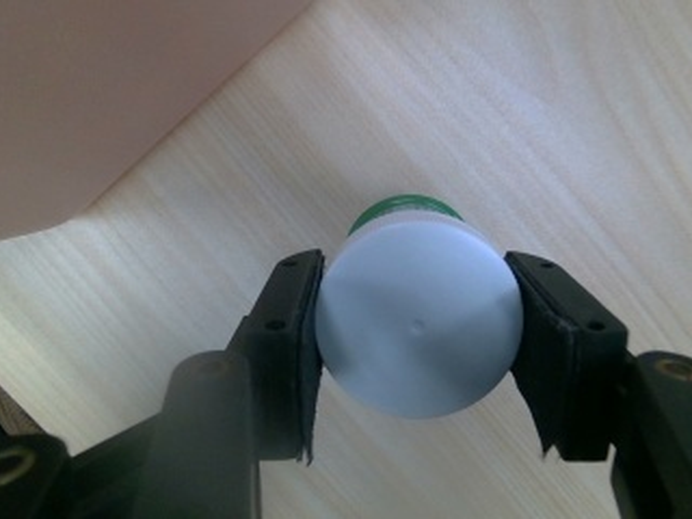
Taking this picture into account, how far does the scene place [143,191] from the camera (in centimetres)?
17.7

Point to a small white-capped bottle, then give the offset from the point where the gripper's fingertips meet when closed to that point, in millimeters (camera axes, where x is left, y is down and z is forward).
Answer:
(416, 318), offset (2, 4, -27)

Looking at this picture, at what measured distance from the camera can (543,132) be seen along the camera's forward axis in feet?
0.514

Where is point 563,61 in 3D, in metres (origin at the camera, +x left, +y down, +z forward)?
(-0.072, -0.066, 0.151)

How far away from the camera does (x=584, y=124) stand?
0.155 metres

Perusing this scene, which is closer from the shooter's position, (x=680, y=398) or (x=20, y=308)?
(x=680, y=398)

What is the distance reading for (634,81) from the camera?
0.150 metres

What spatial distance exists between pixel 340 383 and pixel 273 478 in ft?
0.432

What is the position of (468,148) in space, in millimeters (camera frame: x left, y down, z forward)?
(-42, -39, 161)

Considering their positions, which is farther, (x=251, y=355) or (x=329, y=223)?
(x=329, y=223)

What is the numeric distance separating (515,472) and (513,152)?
12.7cm

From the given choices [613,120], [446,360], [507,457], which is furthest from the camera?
[507,457]

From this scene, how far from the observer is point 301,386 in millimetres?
76

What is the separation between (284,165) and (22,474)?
0.423ft

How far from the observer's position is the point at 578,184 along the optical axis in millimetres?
159

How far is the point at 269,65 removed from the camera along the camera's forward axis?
0.162 m

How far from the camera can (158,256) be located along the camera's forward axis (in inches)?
7.16

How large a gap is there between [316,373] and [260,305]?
0.057 feet
